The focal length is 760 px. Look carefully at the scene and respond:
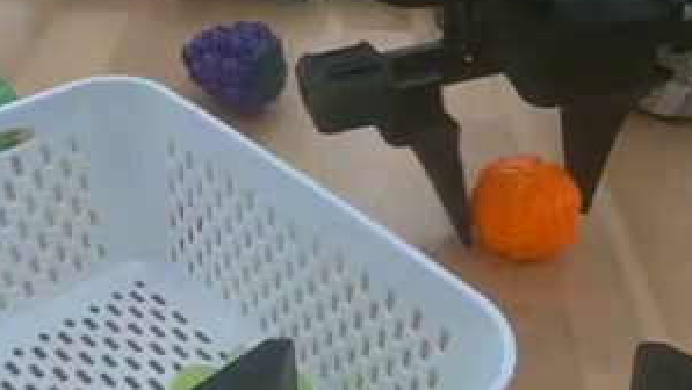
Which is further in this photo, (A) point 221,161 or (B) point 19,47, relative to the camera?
(B) point 19,47

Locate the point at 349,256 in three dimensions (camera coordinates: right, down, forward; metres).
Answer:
(0.001, 0.020, 0.247)

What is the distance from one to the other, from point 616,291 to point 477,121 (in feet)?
0.480

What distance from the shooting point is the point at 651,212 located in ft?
1.284

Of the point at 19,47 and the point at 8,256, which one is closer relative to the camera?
the point at 8,256

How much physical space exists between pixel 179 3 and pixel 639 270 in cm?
36.1

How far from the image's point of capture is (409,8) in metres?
0.566

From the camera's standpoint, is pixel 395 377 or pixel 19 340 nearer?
pixel 395 377

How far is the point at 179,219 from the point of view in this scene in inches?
12.21

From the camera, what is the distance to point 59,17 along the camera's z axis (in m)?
0.516

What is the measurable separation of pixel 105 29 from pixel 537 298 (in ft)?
1.102

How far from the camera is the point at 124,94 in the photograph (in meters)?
0.296

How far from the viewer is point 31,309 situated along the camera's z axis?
30.5 centimetres

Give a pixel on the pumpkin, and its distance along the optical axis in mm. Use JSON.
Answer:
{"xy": [528, 210], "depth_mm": 338}

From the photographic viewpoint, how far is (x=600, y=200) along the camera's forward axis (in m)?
0.396

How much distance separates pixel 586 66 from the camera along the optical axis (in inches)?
10.37

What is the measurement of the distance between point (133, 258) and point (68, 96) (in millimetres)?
79

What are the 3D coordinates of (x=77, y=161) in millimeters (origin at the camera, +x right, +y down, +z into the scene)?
(-103, -12, 299)
